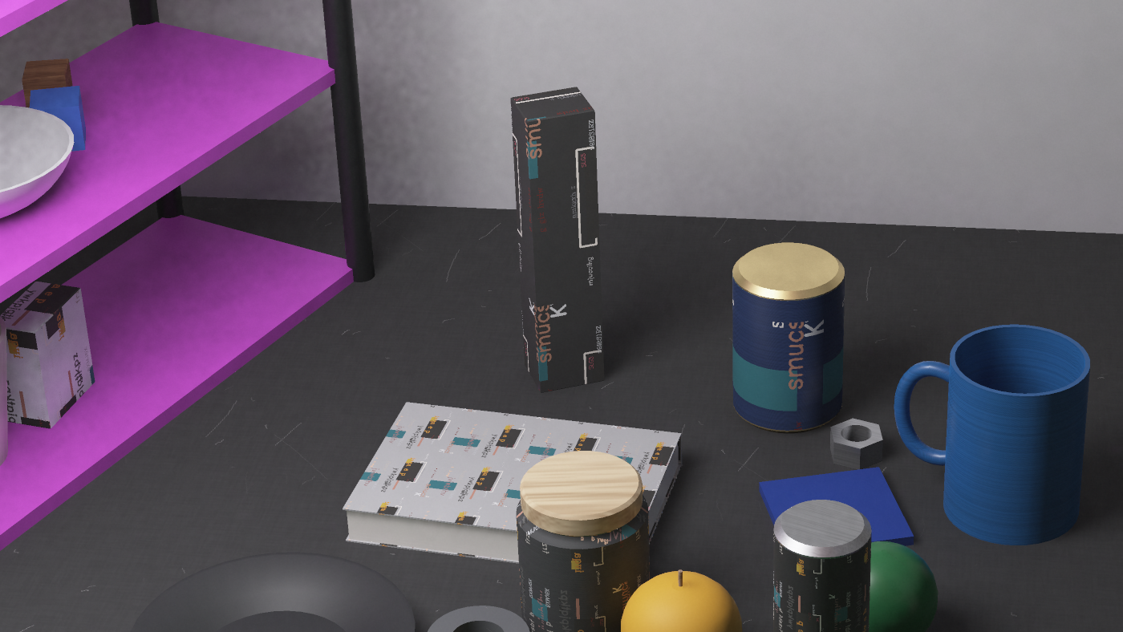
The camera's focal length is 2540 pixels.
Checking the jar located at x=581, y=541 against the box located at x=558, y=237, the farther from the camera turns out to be the box.
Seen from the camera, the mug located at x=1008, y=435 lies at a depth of 1.5 metres.
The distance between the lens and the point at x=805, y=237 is 1.9 metres.
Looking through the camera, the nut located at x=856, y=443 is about 1.7 metres away.
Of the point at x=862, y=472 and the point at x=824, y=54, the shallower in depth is the point at x=862, y=472.
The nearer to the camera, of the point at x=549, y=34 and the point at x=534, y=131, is the point at x=534, y=131.
